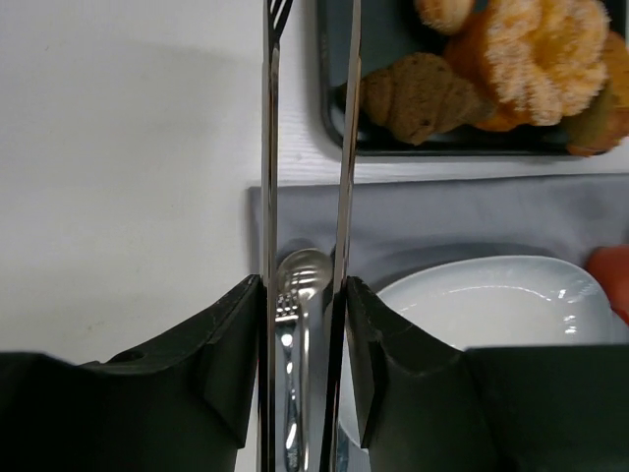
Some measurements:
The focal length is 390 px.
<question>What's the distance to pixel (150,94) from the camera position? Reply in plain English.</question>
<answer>The camera is separated from pixel (150,94) by 11.5 in.</answer>
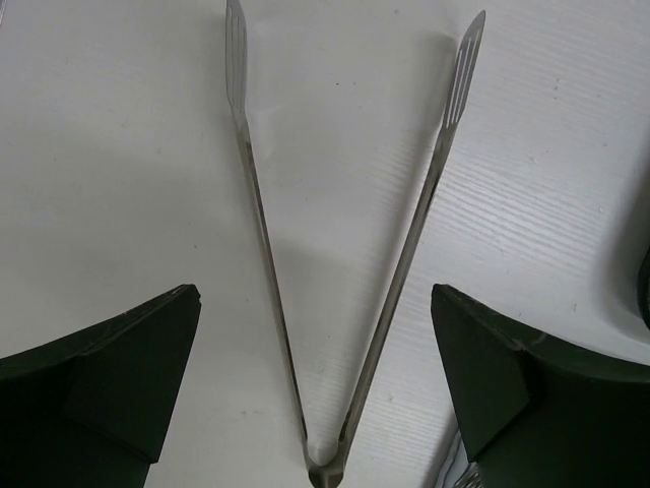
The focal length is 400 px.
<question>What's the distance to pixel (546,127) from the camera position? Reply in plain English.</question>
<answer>The camera is separated from pixel (546,127) by 9.1 in.</answer>
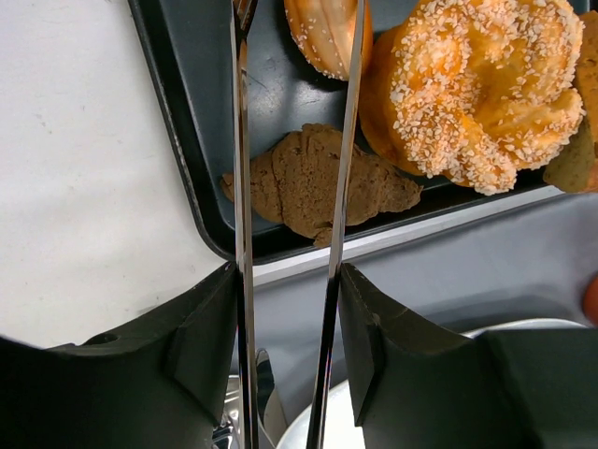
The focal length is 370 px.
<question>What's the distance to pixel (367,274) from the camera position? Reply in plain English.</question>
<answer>The camera is separated from pixel (367,274) by 11.1 in.</answer>
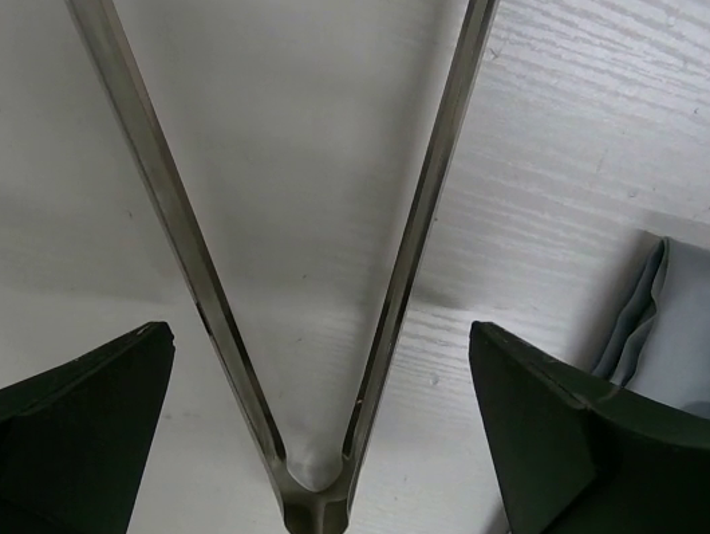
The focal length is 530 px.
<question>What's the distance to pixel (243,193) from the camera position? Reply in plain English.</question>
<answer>The camera is separated from pixel (243,193) by 5.9 in.</answer>
